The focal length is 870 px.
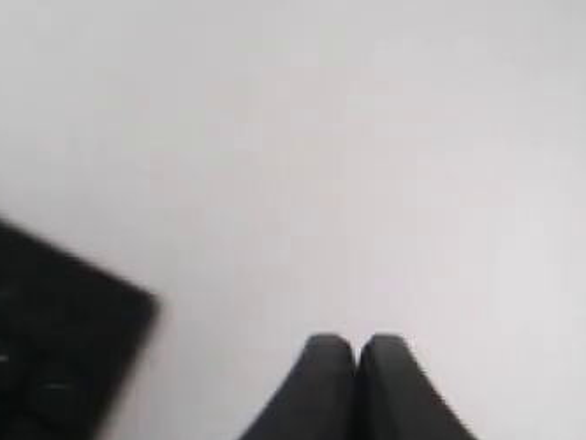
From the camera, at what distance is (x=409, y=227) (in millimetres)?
303

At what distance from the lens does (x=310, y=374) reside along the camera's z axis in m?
0.103

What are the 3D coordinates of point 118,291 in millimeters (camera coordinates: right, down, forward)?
(-55, 22, 279)

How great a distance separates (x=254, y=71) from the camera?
1.048ft

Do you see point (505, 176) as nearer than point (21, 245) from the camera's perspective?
No

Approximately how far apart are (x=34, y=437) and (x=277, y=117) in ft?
0.437

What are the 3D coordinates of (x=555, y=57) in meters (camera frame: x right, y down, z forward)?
(0.098, -0.061, 0.318)

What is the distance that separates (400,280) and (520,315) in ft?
0.140

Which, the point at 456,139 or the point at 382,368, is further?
the point at 456,139

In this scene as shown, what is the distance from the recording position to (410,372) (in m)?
0.103

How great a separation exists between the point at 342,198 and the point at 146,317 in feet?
0.262

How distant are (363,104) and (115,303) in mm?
113

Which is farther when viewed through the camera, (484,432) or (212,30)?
(212,30)

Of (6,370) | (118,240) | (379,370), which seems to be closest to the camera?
(379,370)

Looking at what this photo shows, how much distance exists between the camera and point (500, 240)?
0.301 metres

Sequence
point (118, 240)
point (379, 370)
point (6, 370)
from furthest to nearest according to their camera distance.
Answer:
1. point (118, 240)
2. point (6, 370)
3. point (379, 370)

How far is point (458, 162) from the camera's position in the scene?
309 mm

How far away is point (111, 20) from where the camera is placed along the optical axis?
0.325m

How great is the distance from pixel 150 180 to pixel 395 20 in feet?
0.356

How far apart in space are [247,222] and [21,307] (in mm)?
78

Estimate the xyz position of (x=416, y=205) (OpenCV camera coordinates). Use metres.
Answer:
(0.044, -0.005, 0.305)

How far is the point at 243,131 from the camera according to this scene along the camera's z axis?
1.029ft

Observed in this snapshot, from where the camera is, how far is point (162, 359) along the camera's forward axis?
11.60 inches
